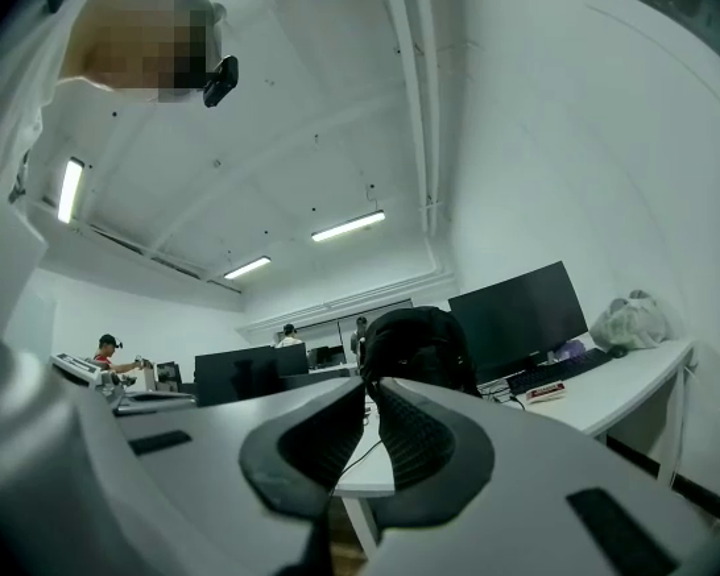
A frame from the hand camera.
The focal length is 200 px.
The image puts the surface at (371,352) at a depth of 544 mm.
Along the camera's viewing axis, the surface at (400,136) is 2083 mm out.
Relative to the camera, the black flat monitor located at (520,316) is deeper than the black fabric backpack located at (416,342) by 209 mm.
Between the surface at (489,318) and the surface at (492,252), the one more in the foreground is the surface at (489,318).
